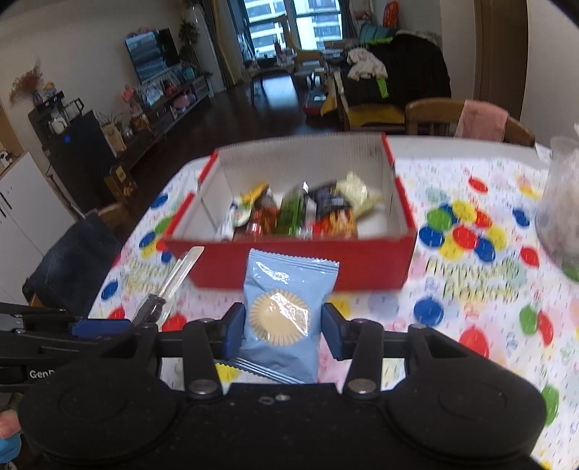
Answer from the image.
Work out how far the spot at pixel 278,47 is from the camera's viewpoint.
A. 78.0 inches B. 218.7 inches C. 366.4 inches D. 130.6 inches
D
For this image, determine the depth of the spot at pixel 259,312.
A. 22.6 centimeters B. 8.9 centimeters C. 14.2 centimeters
C
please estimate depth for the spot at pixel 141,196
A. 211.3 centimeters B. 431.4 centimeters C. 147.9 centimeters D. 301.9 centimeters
A
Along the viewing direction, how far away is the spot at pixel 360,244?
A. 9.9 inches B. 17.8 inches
A
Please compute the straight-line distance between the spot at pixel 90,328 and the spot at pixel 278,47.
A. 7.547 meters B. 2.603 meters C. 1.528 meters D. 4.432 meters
D
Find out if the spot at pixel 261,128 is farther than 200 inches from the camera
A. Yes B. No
B
